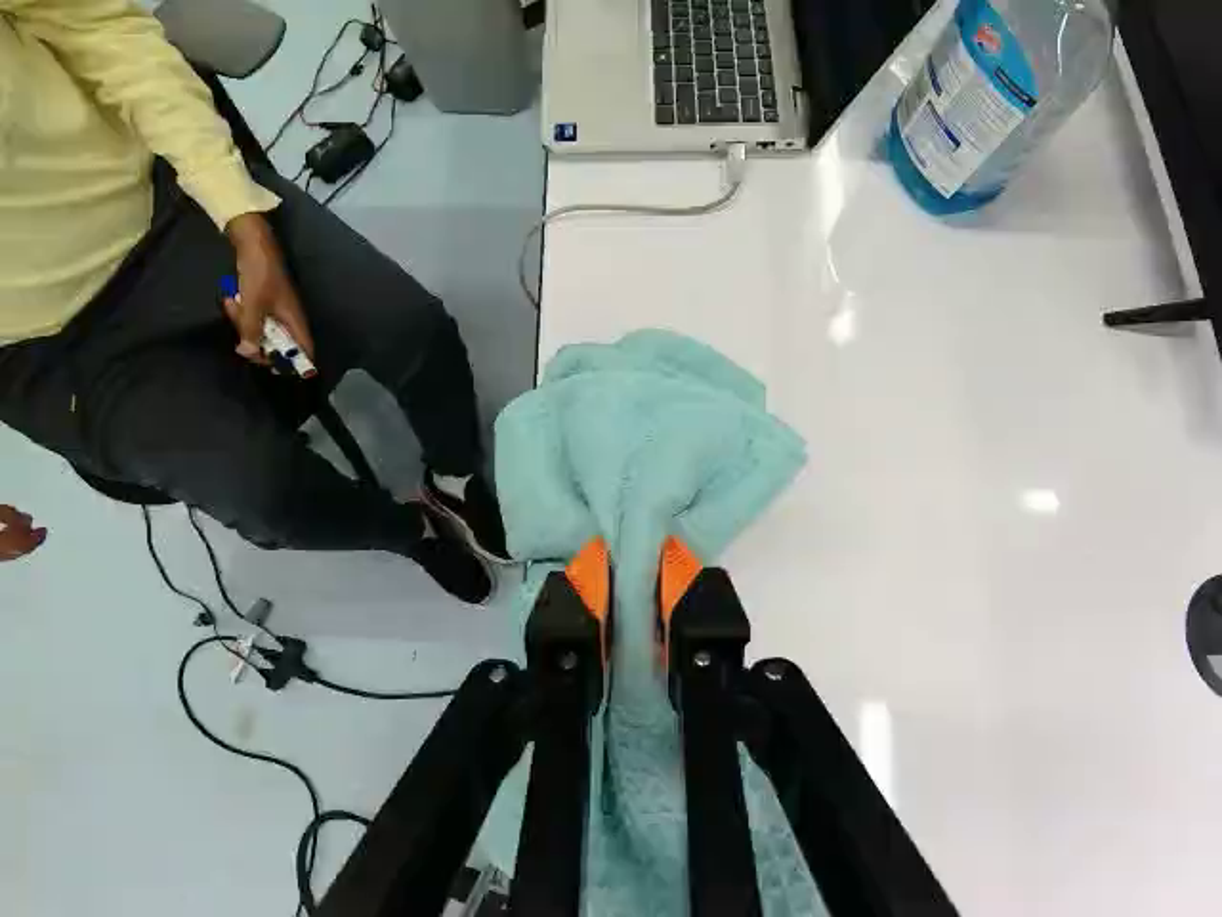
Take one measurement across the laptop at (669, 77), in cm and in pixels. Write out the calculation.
True span: about 26.0 cm
Endpoints: (545, 77), (869, 77)
Apparent span = 869 - 545 = 324 px
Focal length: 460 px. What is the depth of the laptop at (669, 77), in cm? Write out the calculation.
Depth = focal length * true span / apparent span = 460 * 26.0 / 324 = 36.9 cm
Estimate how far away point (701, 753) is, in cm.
10.0
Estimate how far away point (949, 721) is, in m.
0.295
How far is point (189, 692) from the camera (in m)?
1.032
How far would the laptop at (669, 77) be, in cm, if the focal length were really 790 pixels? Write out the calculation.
Depth = focal length * true span / apparent span = 790 * 26.0 / 324 = 63.4 cm
